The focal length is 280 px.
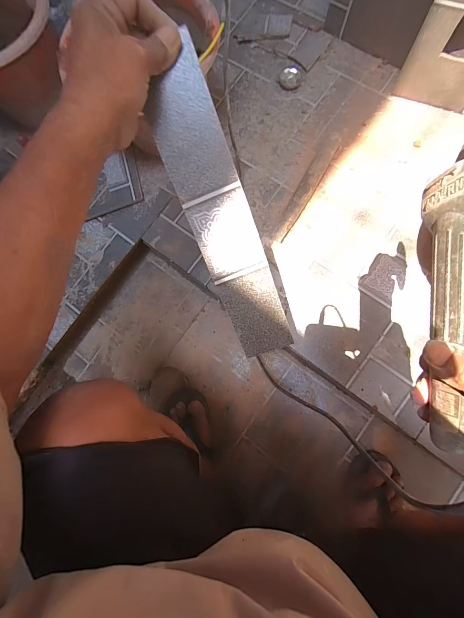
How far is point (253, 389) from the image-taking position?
64.8cm

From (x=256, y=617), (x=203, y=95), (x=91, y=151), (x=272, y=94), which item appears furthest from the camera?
(x=272, y=94)

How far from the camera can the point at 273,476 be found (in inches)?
24.55

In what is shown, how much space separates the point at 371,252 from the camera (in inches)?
22.80

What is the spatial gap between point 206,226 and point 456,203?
241mm

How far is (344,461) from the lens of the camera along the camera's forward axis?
59.8 cm

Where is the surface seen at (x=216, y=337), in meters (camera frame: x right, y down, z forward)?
(-0.038, 0.069, 0.675)

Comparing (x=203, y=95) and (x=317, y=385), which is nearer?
(x=203, y=95)

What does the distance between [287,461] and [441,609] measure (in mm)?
345

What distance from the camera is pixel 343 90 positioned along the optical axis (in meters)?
0.643

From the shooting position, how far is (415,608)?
0.314 m

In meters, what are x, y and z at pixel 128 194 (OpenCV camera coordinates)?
(-0.243, -0.270, 0.659)

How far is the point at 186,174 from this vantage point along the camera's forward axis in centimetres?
32.1

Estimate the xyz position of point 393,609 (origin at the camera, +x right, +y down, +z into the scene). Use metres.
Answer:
(0.188, 0.350, 0.327)

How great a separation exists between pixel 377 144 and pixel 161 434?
70.0 centimetres

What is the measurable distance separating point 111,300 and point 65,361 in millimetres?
189

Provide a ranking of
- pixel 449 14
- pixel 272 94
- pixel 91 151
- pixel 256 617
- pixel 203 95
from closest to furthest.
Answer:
pixel 256 617 < pixel 91 151 < pixel 203 95 < pixel 449 14 < pixel 272 94

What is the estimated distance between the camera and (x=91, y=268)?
2.140ft

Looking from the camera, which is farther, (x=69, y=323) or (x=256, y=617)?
(x=69, y=323)

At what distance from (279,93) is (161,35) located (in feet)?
1.654

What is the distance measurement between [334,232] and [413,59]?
374 mm

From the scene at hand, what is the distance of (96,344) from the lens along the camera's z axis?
705mm

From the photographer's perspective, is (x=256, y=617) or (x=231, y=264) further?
(x=231, y=264)
